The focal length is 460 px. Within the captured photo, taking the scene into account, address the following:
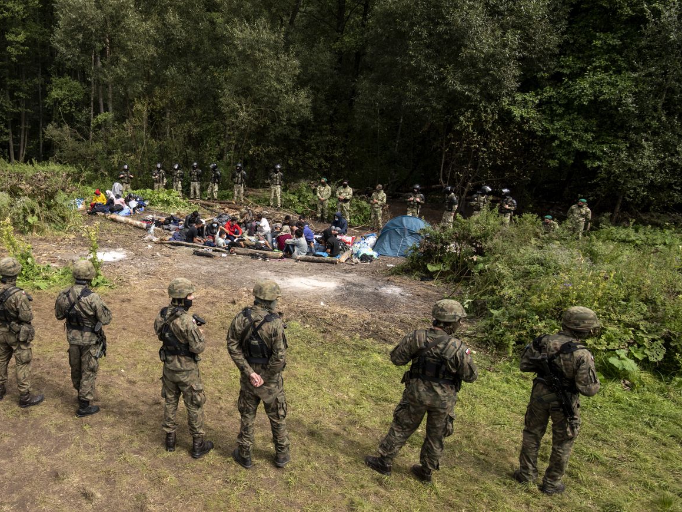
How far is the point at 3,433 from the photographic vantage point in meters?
4.82

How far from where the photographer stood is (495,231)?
34.7 feet

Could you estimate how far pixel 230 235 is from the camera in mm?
14018

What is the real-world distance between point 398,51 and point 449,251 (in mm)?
11944

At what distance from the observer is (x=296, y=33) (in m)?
24.2

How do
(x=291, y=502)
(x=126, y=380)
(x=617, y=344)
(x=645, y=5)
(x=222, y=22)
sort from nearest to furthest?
(x=291, y=502) → (x=126, y=380) → (x=617, y=344) → (x=645, y=5) → (x=222, y=22)

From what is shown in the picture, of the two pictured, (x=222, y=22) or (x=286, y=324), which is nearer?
(x=286, y=324)

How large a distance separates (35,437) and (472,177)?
17.2 metres

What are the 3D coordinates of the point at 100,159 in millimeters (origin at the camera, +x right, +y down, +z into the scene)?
(-12656, -5046, 24156)

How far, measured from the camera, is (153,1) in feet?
75.2

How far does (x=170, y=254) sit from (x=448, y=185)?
11.7 meters

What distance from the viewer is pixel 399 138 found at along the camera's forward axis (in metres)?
25.1

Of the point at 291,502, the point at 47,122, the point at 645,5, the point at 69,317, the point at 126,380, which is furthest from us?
the point at 47,122

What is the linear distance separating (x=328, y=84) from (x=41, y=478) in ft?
76.9

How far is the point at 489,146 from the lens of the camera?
18.1 m

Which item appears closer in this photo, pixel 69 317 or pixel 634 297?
pixel 69 317

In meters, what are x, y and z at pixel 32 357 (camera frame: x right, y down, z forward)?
(-3.96, 1.30, 5.90)

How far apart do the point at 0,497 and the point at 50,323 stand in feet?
14.2

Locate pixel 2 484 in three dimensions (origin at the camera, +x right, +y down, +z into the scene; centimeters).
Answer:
(-303, 204, 412)

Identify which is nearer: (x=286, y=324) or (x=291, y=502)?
(x=291, y=502)

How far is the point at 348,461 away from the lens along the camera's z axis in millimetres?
4796

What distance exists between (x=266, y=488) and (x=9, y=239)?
8.07 m

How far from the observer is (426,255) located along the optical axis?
11534 millimetres
